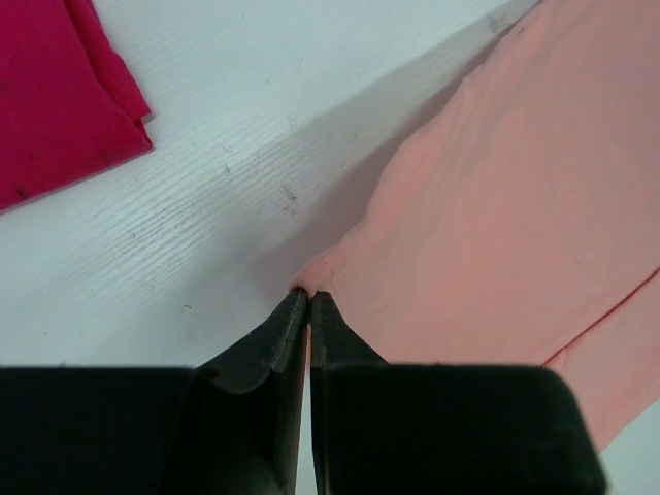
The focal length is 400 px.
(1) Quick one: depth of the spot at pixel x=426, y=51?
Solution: Around 0.270m.
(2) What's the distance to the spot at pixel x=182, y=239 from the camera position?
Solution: It's about 0.248m away.
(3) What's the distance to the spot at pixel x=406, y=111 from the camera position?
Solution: Maybe 0.271m.
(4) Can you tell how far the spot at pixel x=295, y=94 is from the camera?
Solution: Somewhere near 0.254m.
